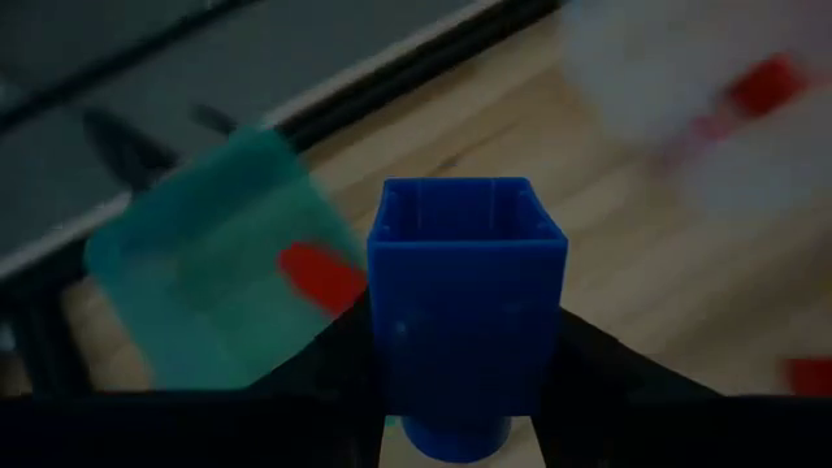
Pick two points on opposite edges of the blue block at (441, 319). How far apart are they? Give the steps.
Actual size ≈ 3.1 cm
Edges: (372, 319), (559, 319)
Size in the image = 559 − 372 = 187 px
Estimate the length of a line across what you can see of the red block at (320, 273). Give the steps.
Actual size ≈ 3.3 cm
Edges: (303, 296), (335, 254)
Size in the image = √((335 − 303)² + (296 − 254)²) = 53 px
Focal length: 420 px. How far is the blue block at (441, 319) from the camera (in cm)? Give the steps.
Depth = focal length × actual size ÷ size in the image = 420 × 3.1 ÷ 187 = 7.0 cm
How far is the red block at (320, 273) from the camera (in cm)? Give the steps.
Depth = focal length × actual size ÷ size in the image = 420 × 3.3 ÷ 53 = 26.2 cm
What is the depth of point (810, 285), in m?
0.278
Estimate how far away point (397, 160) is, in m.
0.307
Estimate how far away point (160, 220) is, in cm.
26.2
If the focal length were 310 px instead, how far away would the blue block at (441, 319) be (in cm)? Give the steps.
Depth = focal length × actual size ÷ size in the image = 310 × 3.1 ÷ 187 = 5.1 cm
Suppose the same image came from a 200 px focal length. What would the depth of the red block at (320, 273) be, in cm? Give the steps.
Depth = focal length × actual size ÷ size in the image = 200 × 3.3 ÷ 53 = 12.5 cm
